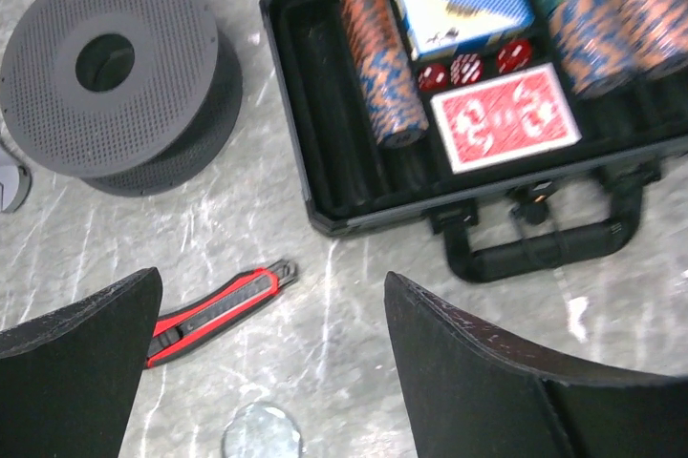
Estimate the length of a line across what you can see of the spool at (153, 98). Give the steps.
Actual size ≈ 20.6 cm
Edge pixels: (0, 98), (241, 98)
Size in pixels = 241 - 0 = 241 px
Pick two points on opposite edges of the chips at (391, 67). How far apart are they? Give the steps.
Actual size ≈ 4.0 cm
Edge pixels: (359, 77), (409, 63)
Size in pixels = sqrt((409 - 359)^2 + (77 - 63)^2) = 52 px
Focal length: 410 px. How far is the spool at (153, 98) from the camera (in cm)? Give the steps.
Distance from the camera = focal length * actual size / size in pixels = 410 * 20.6 / 241 = 35.0 cm
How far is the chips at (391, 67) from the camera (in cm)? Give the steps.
Distance from the camera = focal length * actual size / size in pixels = 410 * 4.0 / 52 = 31.5 cm
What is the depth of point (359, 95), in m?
0.338
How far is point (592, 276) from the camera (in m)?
0.306
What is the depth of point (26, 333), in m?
0.086
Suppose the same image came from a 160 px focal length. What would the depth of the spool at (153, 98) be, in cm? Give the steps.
Distance from the camera = focal length * actual size / size in pixels = 160 * 20.6 / 241 = 13.7 cm
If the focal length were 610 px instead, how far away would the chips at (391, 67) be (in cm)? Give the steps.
Distance from the camera = focal length * actual size / size in pixels = 610 * 4.0 / 52 = 46.9 cm
